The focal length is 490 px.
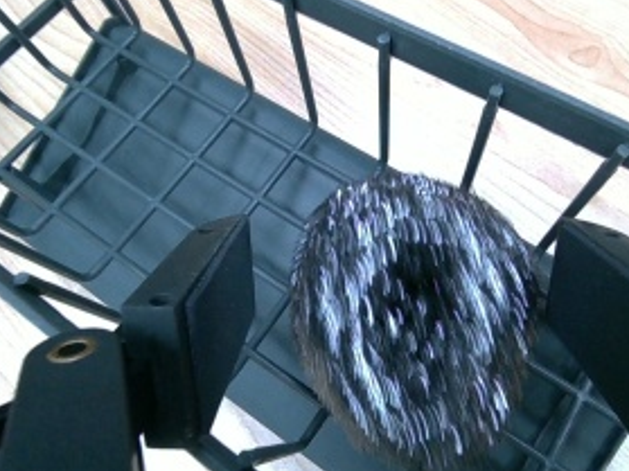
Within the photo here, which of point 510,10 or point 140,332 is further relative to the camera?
point 510,10

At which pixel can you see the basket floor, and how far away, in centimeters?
(165, 109), 18.9 centimeters

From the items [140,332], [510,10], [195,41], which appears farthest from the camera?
[195,41]

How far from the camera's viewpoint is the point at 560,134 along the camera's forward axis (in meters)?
0.096

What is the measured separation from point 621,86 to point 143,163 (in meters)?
0.202

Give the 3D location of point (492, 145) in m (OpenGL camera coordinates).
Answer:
(0.075, 0.038, -0.201)

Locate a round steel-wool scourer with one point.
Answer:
(411, 312)

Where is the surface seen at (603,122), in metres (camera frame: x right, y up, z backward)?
(0.055, 0.021, -0.088)

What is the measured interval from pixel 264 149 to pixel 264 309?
5.7 cm

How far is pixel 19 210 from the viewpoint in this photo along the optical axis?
0.664ft

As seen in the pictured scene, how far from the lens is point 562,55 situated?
212mm

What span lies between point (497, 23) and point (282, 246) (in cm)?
15.2

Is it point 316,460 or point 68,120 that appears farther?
point 68,120

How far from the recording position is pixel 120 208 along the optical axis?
18.7 centimetres

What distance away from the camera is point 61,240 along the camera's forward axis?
0.193m

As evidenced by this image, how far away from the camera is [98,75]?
190 mm

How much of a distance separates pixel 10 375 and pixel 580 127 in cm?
20.9

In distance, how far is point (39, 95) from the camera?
9.81 inches

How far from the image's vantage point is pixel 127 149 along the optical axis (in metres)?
0.192
